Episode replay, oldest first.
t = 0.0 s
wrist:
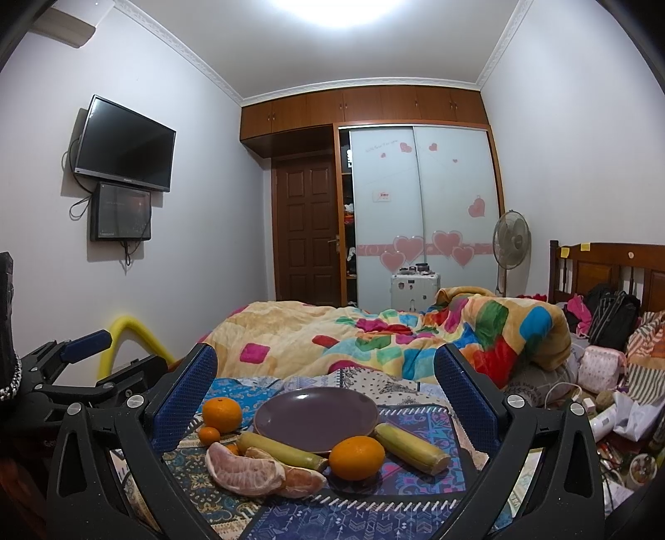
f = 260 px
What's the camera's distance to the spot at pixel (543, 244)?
Approx. 4.3 feet

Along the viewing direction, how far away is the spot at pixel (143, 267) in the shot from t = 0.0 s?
Approx. 4.1 feet

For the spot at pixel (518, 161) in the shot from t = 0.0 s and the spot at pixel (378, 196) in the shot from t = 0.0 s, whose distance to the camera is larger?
The spot at pixel (378, 196) in the shot from t = 0.0 s

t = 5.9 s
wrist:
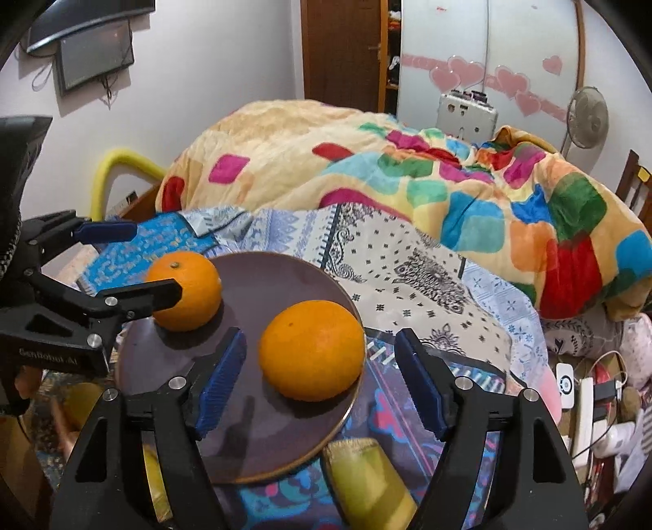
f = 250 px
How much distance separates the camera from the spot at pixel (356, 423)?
Approx. 0.5 feet

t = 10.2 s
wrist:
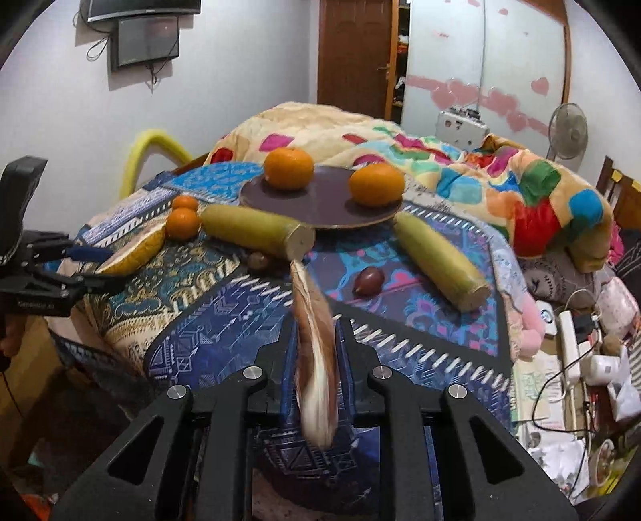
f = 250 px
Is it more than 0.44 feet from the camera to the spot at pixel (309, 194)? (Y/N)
Y

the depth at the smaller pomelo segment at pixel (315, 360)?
Approx. 0.3 feet

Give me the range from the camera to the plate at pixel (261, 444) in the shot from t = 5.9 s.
Approx. 0.4 feet

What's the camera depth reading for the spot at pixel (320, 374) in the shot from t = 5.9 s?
Approx. 0.4 feet

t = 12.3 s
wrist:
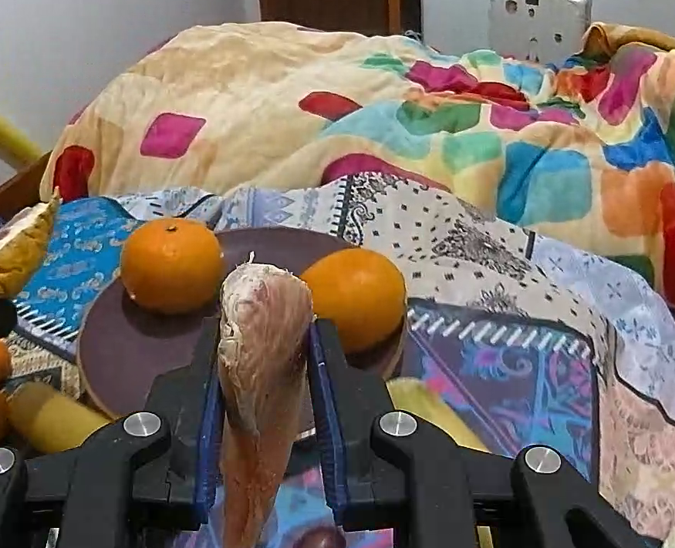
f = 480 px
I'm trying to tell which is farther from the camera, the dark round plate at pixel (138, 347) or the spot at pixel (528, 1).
The spot at pixel (528, 1)

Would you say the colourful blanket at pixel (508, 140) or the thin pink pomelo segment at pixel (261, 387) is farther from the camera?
The colourful blanket

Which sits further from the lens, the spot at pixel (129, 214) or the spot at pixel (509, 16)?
The spot at pixel (509, 16)

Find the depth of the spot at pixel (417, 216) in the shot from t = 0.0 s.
Approx. 6.9 feet

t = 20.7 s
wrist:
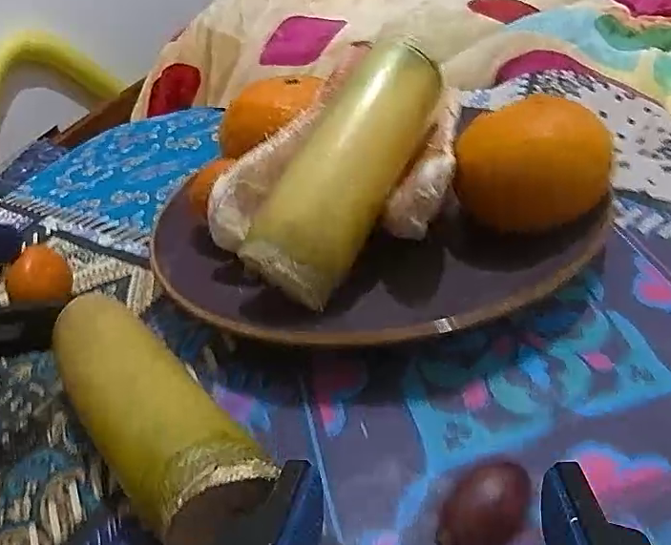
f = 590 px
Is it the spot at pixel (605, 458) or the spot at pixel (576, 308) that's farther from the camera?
The spot at pixel (576, 308)

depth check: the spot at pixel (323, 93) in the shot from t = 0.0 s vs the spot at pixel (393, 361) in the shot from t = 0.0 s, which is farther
The spot at pixel (323, 93) in the shot from t = 0.0 s

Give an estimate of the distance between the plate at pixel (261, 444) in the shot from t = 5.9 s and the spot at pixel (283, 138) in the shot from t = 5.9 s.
Approx. 2.0 feet

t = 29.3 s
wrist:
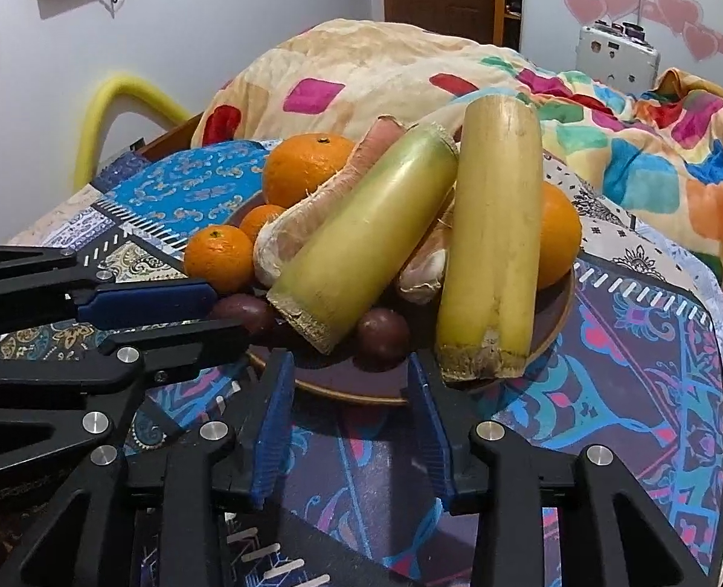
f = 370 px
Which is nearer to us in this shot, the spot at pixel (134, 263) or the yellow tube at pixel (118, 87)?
The spot at pixel (134, 263)

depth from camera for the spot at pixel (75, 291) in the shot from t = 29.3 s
Approx. 0.4 feet

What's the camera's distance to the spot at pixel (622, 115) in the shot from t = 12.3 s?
Approx. 2.2 feet

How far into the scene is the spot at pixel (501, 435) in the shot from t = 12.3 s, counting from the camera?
Approx. 0.7 feet

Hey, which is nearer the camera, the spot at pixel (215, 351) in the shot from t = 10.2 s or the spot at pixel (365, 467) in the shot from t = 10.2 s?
The spot at pixel (365, 467) in the shot from t = 10.2 s

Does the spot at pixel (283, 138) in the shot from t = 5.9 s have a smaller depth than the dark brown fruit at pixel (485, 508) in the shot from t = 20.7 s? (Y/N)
N

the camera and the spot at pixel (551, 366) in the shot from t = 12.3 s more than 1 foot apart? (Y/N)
N

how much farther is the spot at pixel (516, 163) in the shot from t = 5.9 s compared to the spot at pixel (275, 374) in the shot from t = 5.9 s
Approx. 1.3 feet

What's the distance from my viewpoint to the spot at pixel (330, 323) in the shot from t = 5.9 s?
Approx. 0.4 feet

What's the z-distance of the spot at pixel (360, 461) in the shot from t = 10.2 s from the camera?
Approx. 0.3 feet

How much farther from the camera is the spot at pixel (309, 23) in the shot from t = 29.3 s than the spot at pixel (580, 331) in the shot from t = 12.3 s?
4.6 feet

